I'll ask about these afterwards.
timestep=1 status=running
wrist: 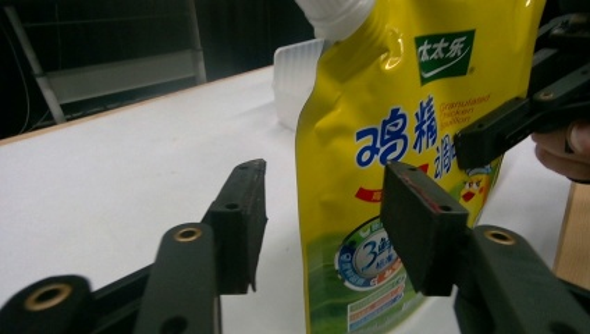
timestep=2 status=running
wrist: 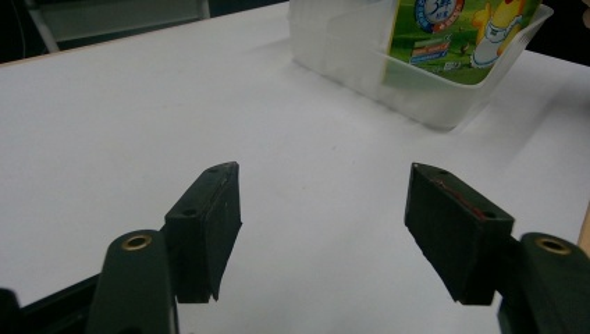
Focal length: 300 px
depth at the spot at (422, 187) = 9.5 cm
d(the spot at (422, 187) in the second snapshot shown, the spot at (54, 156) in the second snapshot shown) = 28.2 cm
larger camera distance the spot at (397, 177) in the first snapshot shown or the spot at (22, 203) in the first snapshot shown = the spot at (22, 203) in the first snapshot shown
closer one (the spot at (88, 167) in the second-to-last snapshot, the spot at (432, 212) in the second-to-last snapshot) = the spot at (432, 212) in the second-to-last snapshot
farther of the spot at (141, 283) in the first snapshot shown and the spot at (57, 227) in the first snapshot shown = the spot at (57, 227) in the first snapshot shown
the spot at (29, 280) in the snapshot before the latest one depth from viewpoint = 21.1 cm
